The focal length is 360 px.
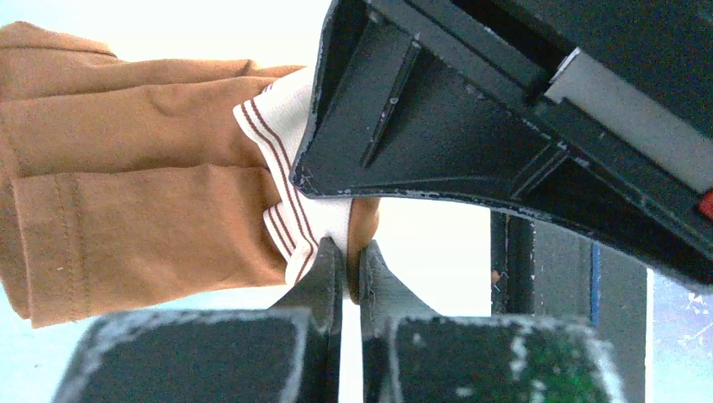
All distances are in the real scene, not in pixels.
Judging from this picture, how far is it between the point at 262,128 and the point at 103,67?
7.2cm

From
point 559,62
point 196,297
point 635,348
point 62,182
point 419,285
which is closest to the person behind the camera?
point 559,62

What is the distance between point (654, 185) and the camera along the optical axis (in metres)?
0.06

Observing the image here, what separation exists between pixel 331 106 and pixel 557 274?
0.722 feet

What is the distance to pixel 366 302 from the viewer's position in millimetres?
85

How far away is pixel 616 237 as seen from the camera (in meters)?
0.07

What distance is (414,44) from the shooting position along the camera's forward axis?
8.2 cm

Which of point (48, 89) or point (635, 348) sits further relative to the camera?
point (635, 348)

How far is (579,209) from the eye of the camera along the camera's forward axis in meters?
0.08

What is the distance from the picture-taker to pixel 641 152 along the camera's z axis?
61 mm

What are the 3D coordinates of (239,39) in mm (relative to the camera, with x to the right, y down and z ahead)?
(-58, -78, 173)

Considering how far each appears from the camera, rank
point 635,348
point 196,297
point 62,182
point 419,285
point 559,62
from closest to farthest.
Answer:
point 559,62 → point 62,182 → point 196,297 → point 419,285 → point 635,348

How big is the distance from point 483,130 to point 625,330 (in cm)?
28.7

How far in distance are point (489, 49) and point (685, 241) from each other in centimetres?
5.3

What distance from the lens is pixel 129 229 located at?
141mm

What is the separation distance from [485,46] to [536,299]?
0.23 m

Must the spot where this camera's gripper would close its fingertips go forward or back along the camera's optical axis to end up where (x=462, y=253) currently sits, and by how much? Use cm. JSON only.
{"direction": "forward", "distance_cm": 7.6}

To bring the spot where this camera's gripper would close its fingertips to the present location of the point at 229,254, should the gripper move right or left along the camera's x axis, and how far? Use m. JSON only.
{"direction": "left", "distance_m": 0.053}

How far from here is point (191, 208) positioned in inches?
5.83

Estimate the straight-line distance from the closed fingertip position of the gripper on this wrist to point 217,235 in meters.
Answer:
0.06

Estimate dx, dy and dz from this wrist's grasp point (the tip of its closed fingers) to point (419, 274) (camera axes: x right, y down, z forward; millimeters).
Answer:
(38, 24, 66)

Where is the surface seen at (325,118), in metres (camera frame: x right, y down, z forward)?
(-0.011, -0.027, 0.117)

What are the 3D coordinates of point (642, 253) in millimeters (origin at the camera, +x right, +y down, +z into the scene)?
(57, 10, 72)

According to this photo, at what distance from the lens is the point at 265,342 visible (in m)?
0.03

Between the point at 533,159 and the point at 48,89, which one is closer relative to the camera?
the point at 533,159

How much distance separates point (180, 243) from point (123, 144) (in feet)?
0.15
